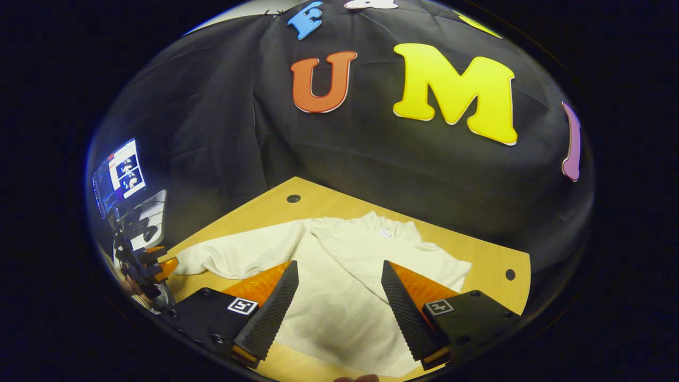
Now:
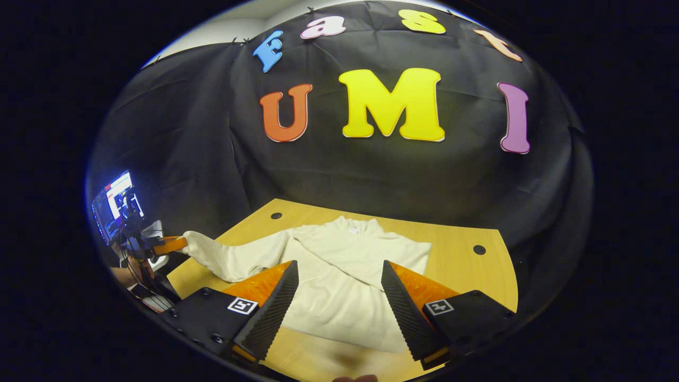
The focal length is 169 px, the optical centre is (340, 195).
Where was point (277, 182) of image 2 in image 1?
[301, 158]
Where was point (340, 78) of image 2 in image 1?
[396, 49]
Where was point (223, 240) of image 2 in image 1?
[228, 220]
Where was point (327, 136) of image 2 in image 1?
[371, 111]
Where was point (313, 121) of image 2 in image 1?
[355, 93]
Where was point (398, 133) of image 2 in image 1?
[465, 124]
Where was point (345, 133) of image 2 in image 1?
[396, 111]
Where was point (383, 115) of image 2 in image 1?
[449, 99]
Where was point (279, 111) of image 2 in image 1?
[313, 78]
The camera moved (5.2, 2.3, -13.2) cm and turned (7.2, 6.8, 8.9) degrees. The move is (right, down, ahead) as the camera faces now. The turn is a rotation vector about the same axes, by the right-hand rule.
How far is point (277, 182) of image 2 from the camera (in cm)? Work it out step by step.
In image 1: (301, 158)
Lens distortion: small
Without the rotation = (301, 158) rotated by (-7.2, -6.8, -8.9) degrees = (276, 187)
Disparity in y = 187 − 182 = 5 px, too small to triangulate
Depth by eye ≈ 87.2 cm
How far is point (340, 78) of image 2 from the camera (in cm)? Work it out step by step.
In image 1: (396, 49)
Lens distortion: too large to triangulate
Depth by eye ≈ 49.1 cm
